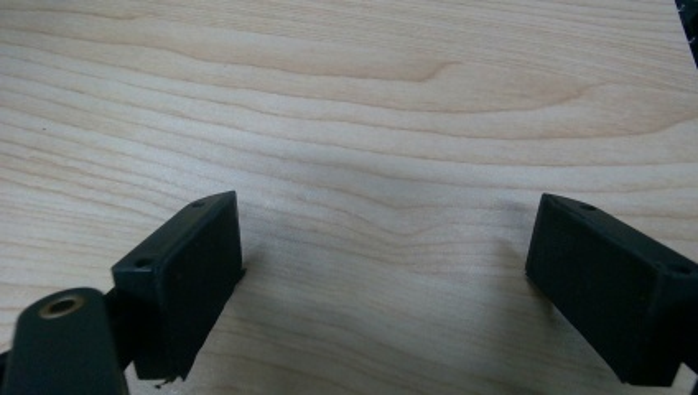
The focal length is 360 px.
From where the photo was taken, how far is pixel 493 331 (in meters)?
0.094

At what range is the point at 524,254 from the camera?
0.104m

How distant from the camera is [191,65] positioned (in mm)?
139

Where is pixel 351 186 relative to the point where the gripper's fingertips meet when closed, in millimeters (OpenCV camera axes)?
(-8, -10, 1)

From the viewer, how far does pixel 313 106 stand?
0.129 m

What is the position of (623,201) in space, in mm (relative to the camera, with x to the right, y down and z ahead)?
(86, 1, 111)

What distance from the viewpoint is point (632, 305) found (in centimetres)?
6.2

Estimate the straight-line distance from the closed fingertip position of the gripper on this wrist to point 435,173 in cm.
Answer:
2.4

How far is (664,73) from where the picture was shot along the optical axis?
13.6 centimetres

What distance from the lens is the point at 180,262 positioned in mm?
64

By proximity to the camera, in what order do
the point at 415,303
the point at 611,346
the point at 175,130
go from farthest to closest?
the point at 175,130, the point at 415,303, the point at 611,346

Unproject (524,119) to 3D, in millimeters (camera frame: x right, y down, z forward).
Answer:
(62, -27, 126)

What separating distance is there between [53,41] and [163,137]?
0.245ft

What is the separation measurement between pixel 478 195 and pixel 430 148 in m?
0.022

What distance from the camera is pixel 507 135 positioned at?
0.123 m

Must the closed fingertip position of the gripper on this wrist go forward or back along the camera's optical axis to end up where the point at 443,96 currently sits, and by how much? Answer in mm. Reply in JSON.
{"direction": "forward", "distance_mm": 18}

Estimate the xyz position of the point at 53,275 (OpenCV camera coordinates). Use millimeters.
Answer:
(-84, 22, 101)

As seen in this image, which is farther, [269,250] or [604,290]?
[269,250]

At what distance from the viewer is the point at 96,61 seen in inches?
5.51

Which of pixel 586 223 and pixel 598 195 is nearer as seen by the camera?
pixel 586 223

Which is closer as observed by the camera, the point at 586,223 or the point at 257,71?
the point at 586,223

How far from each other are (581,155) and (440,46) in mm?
66

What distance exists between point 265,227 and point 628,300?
0.087 metres

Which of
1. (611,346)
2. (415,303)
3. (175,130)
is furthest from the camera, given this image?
(175,130)

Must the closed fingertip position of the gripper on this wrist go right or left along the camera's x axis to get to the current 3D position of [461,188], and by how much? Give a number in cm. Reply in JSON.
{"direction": "right", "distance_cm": 2.7}

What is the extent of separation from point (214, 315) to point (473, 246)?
7.2cm

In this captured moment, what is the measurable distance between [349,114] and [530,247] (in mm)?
72
